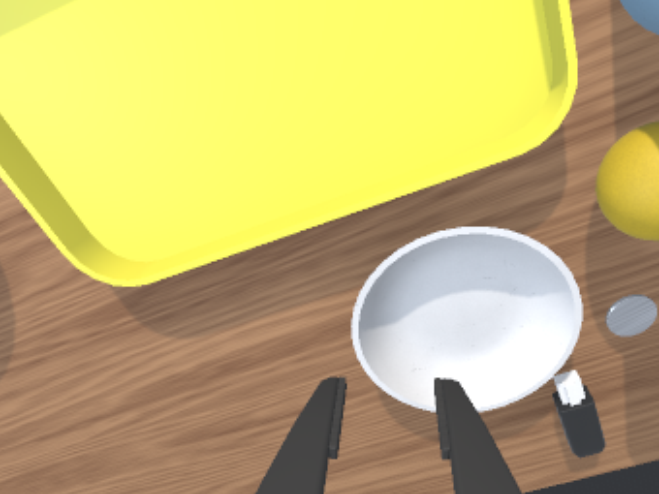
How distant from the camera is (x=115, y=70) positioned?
0.180 m

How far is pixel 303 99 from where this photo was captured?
176mm

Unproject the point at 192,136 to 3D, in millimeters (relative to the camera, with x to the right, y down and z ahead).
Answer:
(-51, -42, 187)

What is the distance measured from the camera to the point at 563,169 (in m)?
0.177

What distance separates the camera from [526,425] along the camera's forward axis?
24.0 centimetres

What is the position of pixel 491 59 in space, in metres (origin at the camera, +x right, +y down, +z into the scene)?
(0.059, -0.066, 0.161)

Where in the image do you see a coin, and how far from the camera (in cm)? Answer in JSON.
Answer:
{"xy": [630, 314], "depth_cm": 19.9}

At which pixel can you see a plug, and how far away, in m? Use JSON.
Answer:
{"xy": [578, 415], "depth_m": 0.214}

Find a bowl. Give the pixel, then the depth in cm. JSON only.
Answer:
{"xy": [468, 316], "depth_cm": 20.8}

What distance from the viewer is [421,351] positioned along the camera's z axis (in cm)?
21.9

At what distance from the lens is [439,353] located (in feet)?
0.718

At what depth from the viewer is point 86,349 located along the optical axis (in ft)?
0.809

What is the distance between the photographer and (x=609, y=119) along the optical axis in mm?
166

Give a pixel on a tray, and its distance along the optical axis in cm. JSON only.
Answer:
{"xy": [231, 61], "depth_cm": 17.3}
